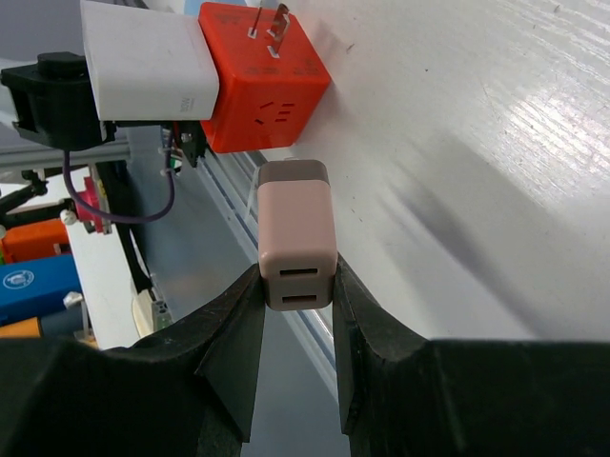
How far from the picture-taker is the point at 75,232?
8.961 ft

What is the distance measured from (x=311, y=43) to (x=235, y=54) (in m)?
0.051

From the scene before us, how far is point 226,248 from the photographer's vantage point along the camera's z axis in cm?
40.7

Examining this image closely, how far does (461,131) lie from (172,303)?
0.683 metres

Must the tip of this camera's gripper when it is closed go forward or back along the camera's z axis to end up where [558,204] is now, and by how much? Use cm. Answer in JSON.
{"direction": "back", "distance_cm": 2.0}

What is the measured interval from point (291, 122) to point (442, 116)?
10.1 cm

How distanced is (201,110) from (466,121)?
0.133m

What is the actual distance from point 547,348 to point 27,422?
1.78 inches

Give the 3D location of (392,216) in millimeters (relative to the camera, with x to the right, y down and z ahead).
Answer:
(42, -5, 196)

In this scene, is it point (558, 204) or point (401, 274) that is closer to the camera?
point (558, 204)

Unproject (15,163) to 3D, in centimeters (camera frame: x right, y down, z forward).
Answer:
(-47.9, -10.3, 59.7)

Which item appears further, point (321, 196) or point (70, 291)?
point (70, 291)

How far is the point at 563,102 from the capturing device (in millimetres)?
121

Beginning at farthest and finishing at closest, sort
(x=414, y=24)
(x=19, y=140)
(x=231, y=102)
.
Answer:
(x=19, y=140) → (x=231, y=102) → (x=414, y=24)

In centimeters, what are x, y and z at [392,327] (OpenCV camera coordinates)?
(1.8, 2.3, 8.6)

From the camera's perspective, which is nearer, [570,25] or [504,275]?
[570,25]

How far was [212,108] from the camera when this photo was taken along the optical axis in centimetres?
20.2

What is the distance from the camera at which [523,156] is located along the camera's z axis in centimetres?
13.5

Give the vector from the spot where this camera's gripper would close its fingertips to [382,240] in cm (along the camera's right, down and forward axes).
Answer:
(4.4, -1.1, 5.7)

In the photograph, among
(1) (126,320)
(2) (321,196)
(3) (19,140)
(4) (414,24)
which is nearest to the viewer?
(2) (321,196)

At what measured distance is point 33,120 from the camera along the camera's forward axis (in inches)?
13.98

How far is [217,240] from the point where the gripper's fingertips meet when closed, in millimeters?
296

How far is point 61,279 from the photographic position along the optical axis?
2483 mm

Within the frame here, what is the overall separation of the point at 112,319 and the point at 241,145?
8.468ft

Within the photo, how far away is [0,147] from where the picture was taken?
582 millimetres

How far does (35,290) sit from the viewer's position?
236.4 cm

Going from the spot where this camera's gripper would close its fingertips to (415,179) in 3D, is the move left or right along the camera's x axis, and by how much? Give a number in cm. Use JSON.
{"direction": "right", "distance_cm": 5.4}
